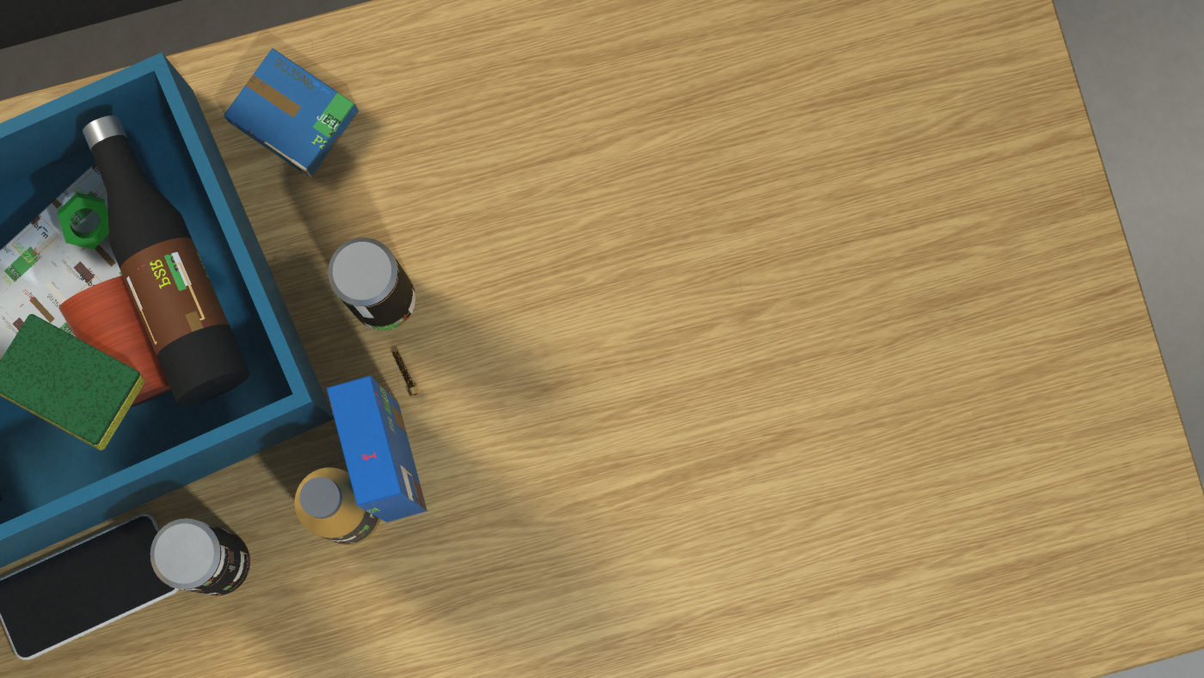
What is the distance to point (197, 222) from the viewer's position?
1.955 metres

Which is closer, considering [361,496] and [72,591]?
[361,496]

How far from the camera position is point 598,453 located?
6.299 ft

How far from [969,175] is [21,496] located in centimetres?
81.2

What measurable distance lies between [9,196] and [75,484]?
0.246 meters

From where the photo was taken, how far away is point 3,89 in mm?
2663

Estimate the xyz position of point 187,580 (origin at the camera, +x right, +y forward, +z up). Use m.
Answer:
(-0.309, 1.782, -0.180)

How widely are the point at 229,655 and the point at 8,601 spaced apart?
0.599 feet

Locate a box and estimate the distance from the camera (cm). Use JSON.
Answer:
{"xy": [376, 449], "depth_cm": 174.7}

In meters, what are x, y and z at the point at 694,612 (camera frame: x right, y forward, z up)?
(0.074, 1.899, -0.217)

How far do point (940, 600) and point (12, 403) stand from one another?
2.511 feet

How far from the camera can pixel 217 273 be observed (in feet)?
6.393

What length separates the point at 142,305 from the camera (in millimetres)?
1825

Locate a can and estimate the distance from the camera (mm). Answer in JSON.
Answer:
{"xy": [371, 283], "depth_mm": 1810}

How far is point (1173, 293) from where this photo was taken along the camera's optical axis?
101.80 inches

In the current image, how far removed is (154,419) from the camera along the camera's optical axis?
1.933 m

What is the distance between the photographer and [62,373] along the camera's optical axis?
6.004 ft

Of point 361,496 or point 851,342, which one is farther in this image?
point 851,342
